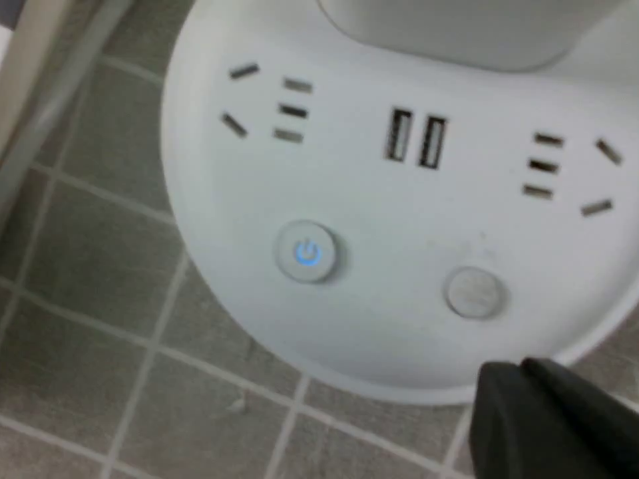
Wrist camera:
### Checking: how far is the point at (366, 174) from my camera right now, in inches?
6.0 in

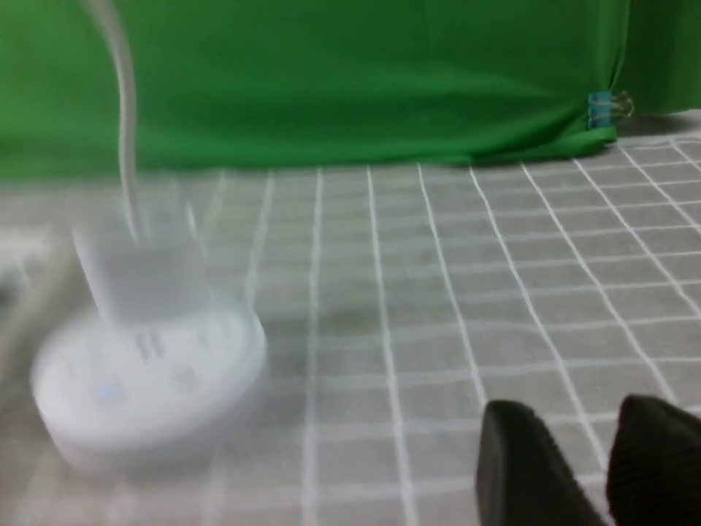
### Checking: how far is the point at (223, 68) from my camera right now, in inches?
25.1 in

